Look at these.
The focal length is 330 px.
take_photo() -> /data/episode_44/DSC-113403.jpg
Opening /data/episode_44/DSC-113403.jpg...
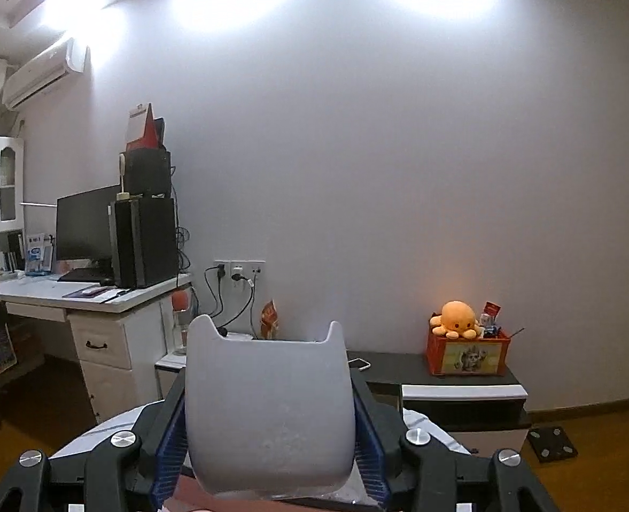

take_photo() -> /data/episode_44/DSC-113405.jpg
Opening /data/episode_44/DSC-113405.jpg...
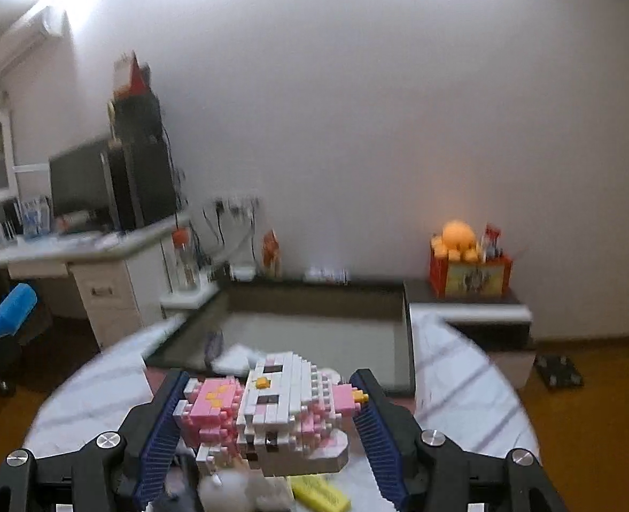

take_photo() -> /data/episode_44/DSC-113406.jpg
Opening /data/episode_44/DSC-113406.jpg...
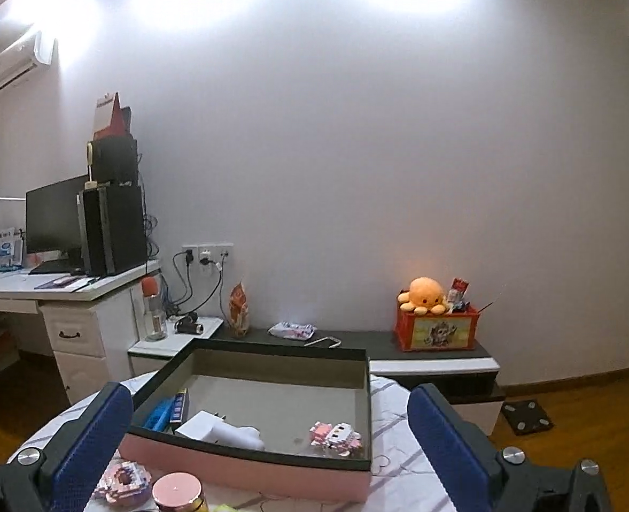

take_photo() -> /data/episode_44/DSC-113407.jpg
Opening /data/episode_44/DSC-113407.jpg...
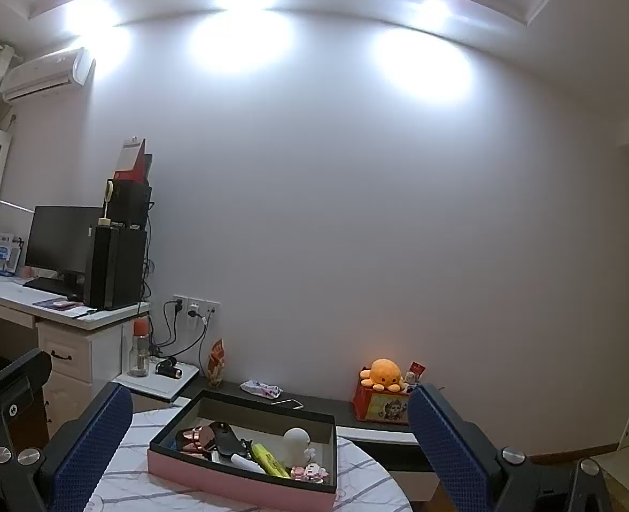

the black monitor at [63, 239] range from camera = 1.36 m.
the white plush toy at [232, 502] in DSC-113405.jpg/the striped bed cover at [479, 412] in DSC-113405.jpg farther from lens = The striped bed cover.
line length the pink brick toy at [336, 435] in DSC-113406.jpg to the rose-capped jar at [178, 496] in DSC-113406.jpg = 0.18 m.
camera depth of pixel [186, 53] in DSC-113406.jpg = 1.28 m.
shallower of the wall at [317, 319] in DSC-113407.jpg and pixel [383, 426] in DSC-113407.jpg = Pixel [383, 426] in DSC-113407.jpg.
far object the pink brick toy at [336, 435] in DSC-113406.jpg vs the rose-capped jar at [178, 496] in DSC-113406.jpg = The pink brick toy.
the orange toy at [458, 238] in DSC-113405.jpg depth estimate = 1.17 m.
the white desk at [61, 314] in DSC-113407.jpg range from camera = 0.98 m.
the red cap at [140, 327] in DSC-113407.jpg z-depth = 1.24 m.
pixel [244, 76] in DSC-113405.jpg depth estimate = 1.27 m.
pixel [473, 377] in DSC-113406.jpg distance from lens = 1.09 m.
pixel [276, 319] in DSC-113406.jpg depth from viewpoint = 1.48 m.
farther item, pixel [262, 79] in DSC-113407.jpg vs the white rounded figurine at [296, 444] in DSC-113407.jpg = Pixel [262, 79] in DSC-113407.jpg.
